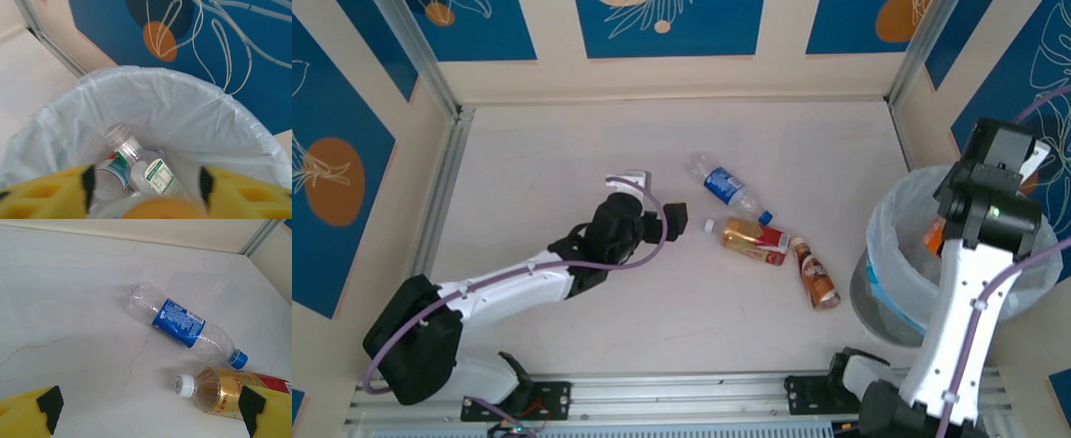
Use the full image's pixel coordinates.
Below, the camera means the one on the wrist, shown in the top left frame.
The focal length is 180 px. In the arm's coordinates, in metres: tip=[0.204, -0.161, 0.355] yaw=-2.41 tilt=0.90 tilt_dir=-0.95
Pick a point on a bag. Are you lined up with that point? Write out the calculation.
Bag: at (191, 118)
Where the gripper would land, going straight down: (128, 185)
Error right in the image ≈ 0.079 m
Error up in the image ≈ 0.084 m
Image right, in the arm's axes = (cos(yaw), sin(yaw)) = (cos(-2.41), sin(-2.41)) = (-0.744, -0.668)
Image up, in the arm's axes = (-sin(yaw), cos(yaw)) = (0.668, -0.744)
Move = error right · image right + error up · image up = 0.079 · (-0.744, -0.668) + 0.084 · (0.668, -0.744) = (-0.003, -0.115) m
New position = tip + move = (0.204, -0.161) + (-0.003, -0.115) = (0.201, -0.276) m
Distance to move = √((-0.003)² + (-0.115)²) = 0.115 m
Lined up (within 0.02 m)? 0.115 ≥ 0.02, so no
